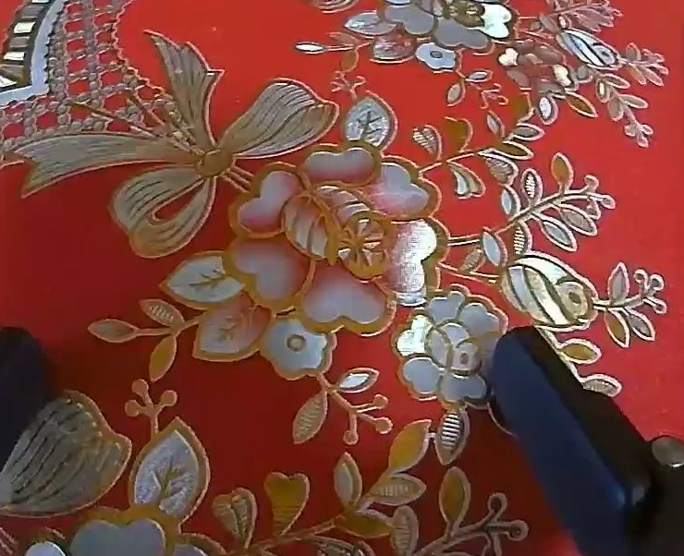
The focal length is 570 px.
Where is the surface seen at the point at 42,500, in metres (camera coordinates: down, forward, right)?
(0.048, 0.099, -0.058)

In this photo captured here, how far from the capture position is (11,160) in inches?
5.25

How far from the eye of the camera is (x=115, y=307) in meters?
0.120

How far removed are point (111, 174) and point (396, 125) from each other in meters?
0.078

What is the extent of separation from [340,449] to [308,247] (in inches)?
1.86

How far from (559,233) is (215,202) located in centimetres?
8.9

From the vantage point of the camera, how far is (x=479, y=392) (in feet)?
0.399

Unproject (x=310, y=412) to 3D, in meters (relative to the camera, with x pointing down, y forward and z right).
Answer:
(0.028, 0.116, -0.006)

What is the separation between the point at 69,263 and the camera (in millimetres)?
123

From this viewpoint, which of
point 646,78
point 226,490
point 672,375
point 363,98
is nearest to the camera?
point 226,490

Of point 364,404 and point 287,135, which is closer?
point 364,404

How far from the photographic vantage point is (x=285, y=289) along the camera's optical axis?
128mm

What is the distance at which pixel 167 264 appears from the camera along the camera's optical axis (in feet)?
0.415

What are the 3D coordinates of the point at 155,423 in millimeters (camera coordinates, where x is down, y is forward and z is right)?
(31, 110, -37)

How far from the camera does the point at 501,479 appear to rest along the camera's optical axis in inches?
4.45

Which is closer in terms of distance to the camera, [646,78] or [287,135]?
[287,135]

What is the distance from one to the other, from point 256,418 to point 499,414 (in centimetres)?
5.2

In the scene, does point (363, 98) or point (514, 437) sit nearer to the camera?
point (514, 437)

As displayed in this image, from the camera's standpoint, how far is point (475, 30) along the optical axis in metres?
0.177

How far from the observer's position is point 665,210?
0.151 metres

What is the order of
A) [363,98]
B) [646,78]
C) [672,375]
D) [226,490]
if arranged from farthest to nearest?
1. [646,78]
2. [363,98]
3. [672,375]
4. [226,490]

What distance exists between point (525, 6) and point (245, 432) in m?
0.176

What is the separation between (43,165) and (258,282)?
2.65 inches
